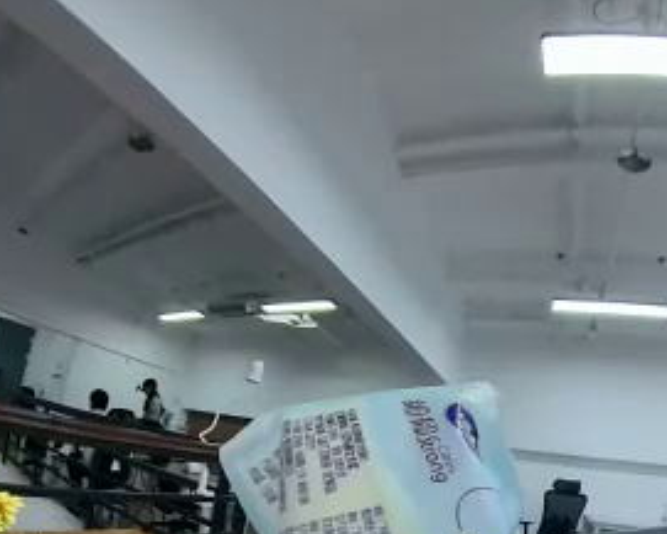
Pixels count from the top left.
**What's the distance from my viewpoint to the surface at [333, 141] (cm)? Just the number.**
245.1

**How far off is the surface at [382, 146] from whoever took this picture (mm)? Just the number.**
3006

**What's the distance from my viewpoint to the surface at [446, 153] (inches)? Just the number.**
121.5

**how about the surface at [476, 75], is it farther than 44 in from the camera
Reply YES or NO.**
YES

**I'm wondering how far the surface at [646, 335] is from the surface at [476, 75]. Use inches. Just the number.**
154.7

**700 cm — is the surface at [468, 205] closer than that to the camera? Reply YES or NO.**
YES

